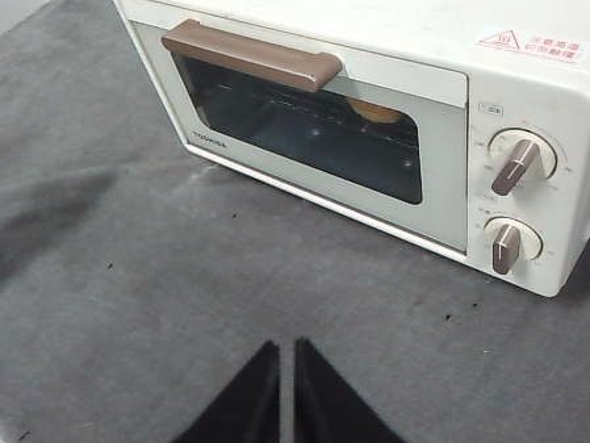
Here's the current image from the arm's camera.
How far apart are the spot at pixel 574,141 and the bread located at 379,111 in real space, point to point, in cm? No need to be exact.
Straight line: 12 centimetres.
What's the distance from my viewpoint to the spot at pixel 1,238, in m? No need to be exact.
About 0.59 metres from the camera.
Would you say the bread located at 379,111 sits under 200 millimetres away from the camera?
No
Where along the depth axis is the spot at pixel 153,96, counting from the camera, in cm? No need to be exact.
That's 70 centimetres.
